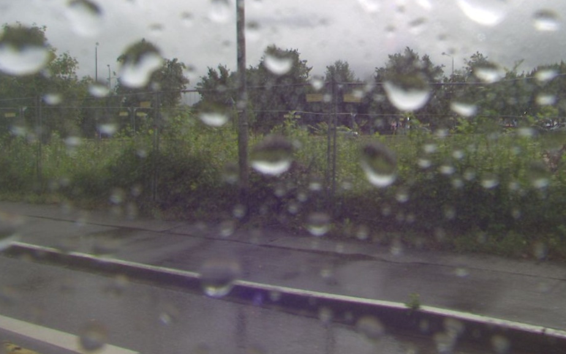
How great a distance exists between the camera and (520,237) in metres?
6.70

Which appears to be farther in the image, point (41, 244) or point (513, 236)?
point (41, 244)

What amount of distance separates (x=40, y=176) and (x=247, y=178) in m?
5.95

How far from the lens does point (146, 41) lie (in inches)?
2495

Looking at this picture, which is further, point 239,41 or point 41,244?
point 239,41

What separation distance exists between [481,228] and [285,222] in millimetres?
2729

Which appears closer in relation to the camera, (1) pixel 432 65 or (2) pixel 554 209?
(2) pixel 554 209

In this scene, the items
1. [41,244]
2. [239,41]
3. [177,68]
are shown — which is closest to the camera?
[41,244]

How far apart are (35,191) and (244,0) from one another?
6.35 meters

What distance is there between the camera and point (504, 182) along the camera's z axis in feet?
24.0

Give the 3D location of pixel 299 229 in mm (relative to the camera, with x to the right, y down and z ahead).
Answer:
(236, 683, 8295)

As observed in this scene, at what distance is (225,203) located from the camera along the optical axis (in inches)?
377

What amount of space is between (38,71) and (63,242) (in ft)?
57.7

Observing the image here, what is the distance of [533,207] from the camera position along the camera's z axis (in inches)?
280

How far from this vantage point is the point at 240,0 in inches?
338

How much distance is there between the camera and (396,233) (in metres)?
7.65

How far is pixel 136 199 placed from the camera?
10.6 metres

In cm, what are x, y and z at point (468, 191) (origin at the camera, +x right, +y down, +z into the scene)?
(231, 17, 738)

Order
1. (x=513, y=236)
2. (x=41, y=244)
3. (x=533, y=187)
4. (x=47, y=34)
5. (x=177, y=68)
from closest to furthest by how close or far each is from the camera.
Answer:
(x=513, y=236) → (x=533, y=187) → (x=41, y=244) → (x=47, y=34) → (x=177, y=68)

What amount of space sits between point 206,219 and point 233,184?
66 centimetres

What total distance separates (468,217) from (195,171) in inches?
188

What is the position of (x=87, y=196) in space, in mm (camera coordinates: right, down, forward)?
(-3653, 340, 11622)

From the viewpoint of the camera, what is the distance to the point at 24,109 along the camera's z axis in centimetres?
2276
